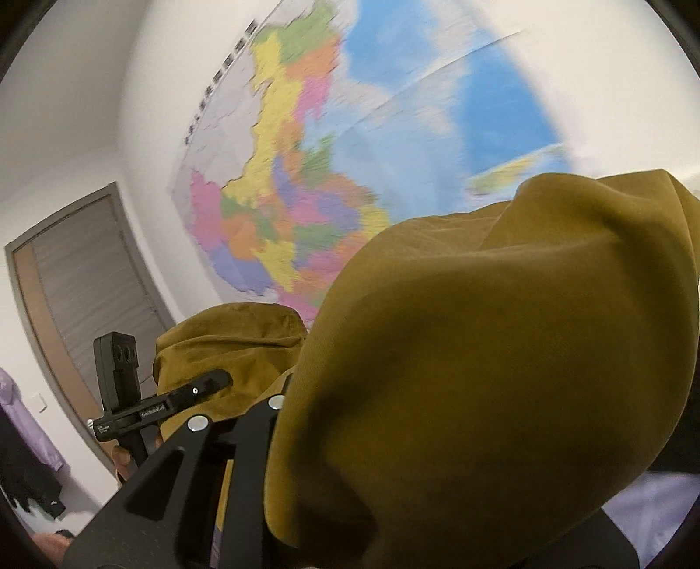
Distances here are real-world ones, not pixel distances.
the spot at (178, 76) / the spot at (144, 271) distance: 1.12 metres
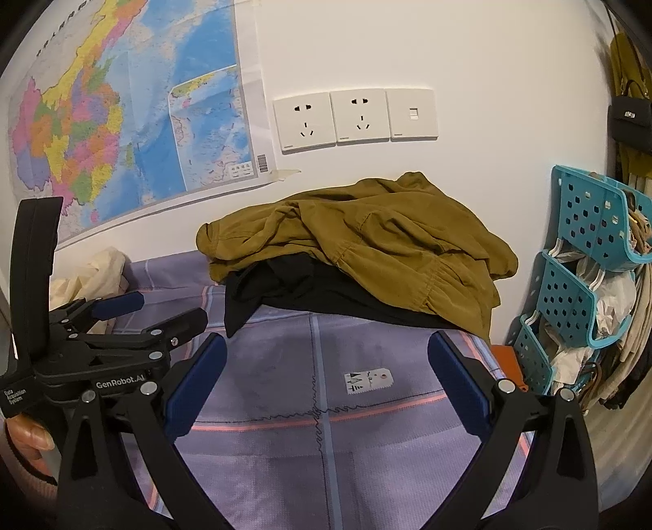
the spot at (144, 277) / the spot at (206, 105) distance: 0.34 metres
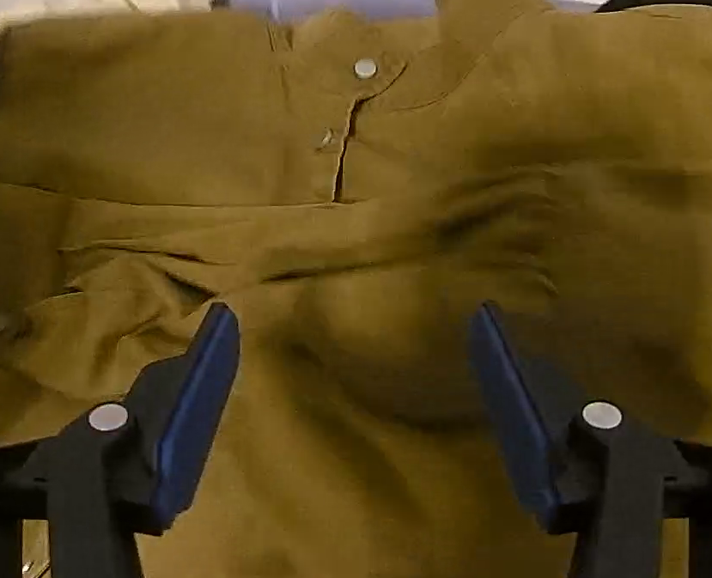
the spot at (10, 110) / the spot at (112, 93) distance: 0.07 metres
